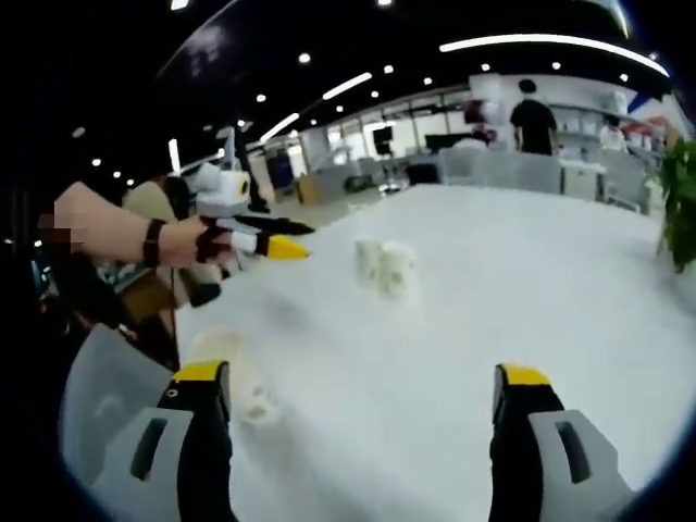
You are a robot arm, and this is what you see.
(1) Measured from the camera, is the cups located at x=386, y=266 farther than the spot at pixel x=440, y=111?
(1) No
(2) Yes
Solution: 1
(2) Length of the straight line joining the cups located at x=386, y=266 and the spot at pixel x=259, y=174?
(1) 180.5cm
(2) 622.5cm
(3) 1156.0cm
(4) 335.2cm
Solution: 2
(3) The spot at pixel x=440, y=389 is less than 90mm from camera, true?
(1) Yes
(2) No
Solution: 2
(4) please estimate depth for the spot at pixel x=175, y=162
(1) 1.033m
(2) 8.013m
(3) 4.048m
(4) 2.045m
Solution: 3
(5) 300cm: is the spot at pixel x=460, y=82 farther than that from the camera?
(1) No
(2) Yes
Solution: 2
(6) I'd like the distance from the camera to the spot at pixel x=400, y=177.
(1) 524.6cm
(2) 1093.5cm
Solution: 1
